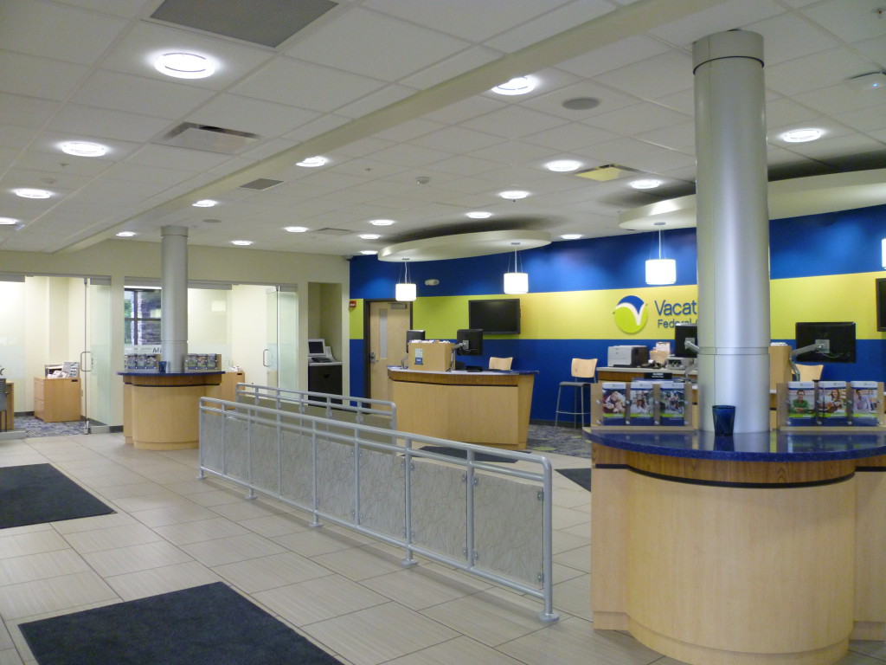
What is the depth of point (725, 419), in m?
3.60
